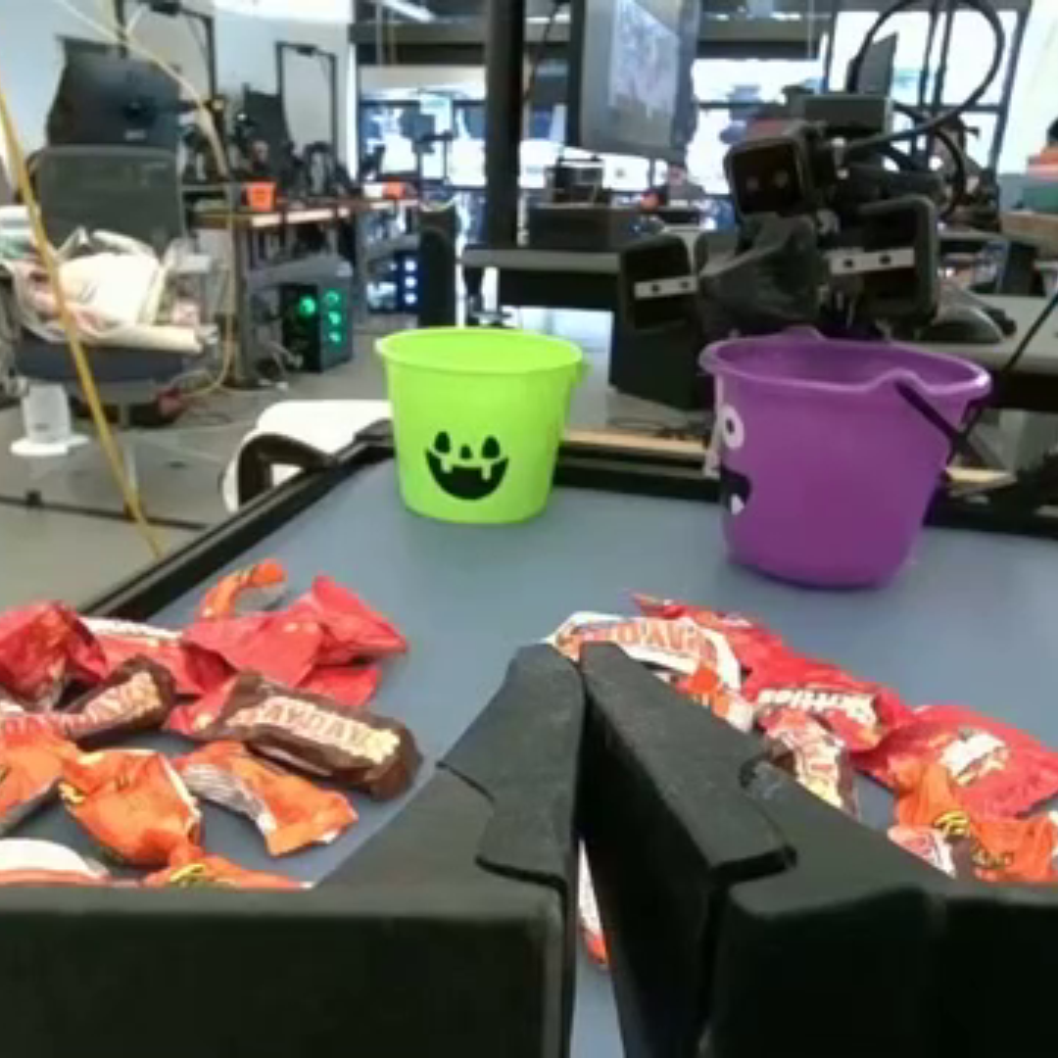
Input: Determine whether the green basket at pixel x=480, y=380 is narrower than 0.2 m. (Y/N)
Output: Y
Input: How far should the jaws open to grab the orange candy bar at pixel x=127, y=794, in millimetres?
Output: Best guess: 34 mm.
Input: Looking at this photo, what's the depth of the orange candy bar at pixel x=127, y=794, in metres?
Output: 0.340 m or so.
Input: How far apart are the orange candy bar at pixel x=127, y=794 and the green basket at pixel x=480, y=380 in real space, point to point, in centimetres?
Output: Roughly 36.2 cm.
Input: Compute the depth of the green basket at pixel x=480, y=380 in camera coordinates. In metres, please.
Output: 0.618 m, roughly.
